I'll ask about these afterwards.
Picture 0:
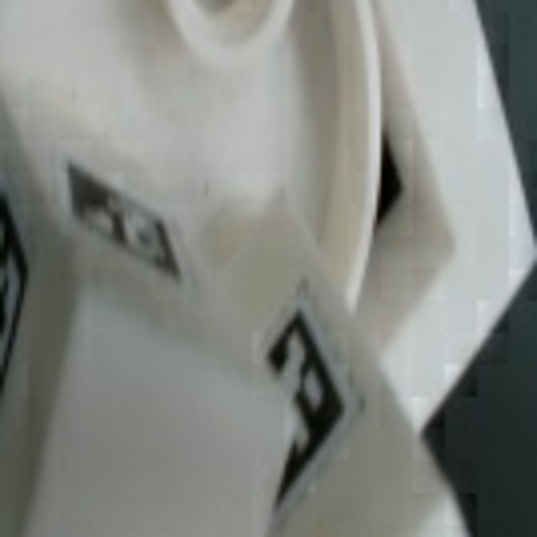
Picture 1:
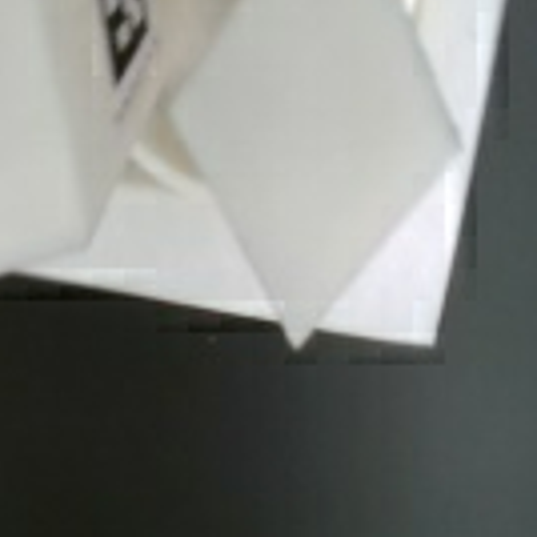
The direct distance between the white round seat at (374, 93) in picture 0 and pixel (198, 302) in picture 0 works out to 7 centimeters.
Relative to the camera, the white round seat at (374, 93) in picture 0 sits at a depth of 16 centimeters.
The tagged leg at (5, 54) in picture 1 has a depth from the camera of 10 centimeters.
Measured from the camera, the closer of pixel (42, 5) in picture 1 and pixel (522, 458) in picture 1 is pixel (42, 5) in picture 1.
